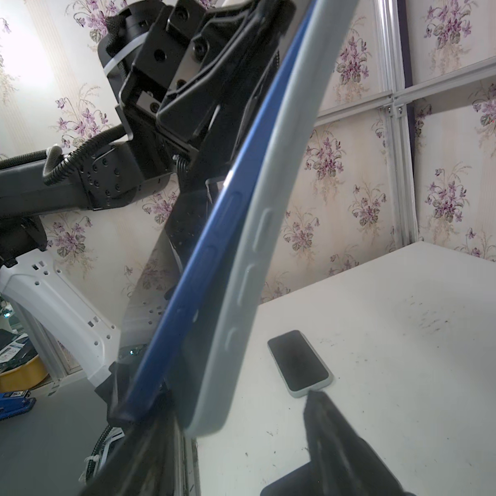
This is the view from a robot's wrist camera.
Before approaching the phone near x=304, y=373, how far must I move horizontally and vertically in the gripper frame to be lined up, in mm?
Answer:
119 mm right, then 309 mm down.
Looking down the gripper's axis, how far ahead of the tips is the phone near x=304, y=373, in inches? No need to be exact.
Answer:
11 in.
